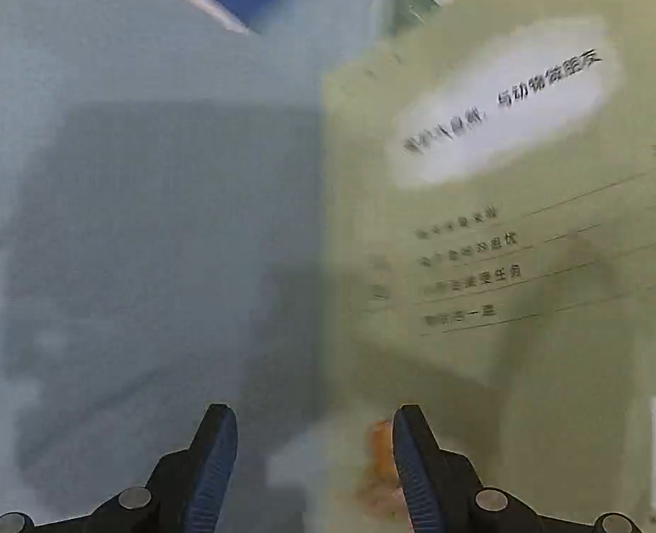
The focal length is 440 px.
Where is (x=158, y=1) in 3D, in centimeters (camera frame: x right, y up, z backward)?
(-7.4, 12.2, -16.0)

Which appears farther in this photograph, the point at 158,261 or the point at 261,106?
the point at 261,106

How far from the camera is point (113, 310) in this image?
0.120 meters

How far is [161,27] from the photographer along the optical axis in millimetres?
158

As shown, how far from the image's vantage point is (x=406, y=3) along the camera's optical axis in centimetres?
31.2

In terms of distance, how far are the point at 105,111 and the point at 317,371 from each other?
125mm

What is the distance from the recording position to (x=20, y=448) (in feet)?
0.297

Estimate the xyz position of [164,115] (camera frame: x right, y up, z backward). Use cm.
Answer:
(-6.1, 5.8, -14.9)

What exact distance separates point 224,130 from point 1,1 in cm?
11.4

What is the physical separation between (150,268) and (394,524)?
14.4 centimetres

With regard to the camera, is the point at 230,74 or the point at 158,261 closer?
the point at 158,261

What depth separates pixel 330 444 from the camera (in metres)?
0.157

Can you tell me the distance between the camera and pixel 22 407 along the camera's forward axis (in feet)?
0.310

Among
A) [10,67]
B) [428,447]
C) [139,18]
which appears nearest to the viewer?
[428,447]

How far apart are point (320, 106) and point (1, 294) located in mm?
163

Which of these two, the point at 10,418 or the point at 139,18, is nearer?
the point at 10,418

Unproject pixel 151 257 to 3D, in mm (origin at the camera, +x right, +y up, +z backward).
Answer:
(-57, 4, -133)

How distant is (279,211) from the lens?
0.563 feet

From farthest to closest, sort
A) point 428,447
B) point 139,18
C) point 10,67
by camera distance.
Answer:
point 139,18, point 10,67, point 428,447

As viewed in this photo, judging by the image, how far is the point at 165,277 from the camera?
0.441 feet

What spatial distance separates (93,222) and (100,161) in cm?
2.2

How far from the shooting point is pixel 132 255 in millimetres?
129
